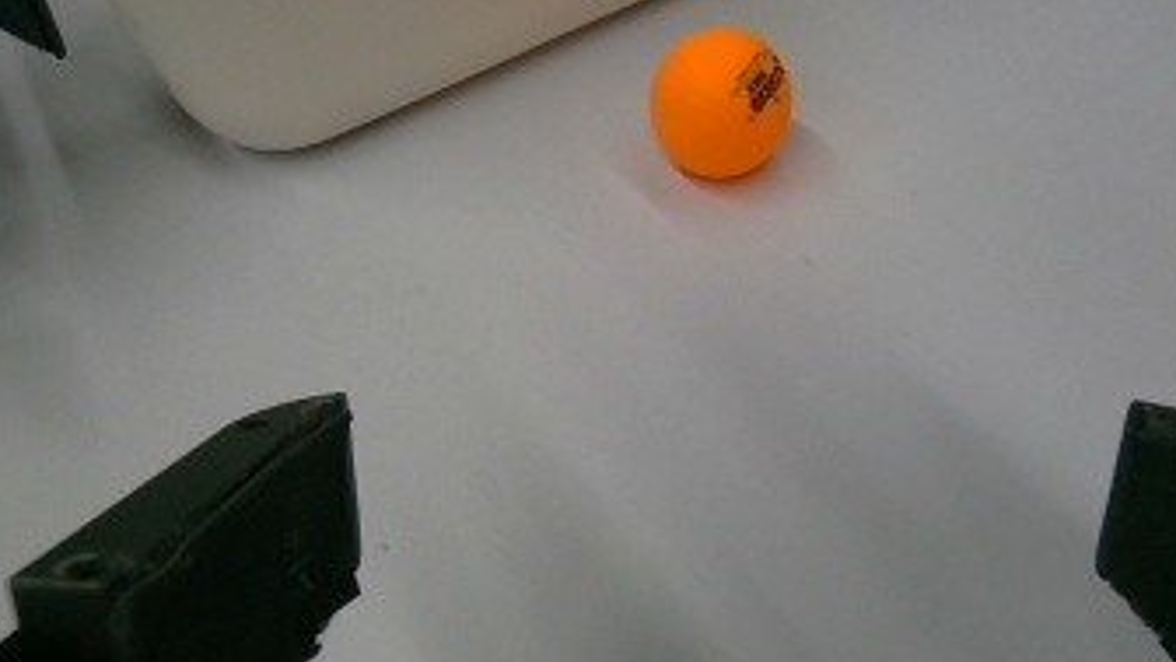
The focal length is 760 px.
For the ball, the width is 3.8 cm.
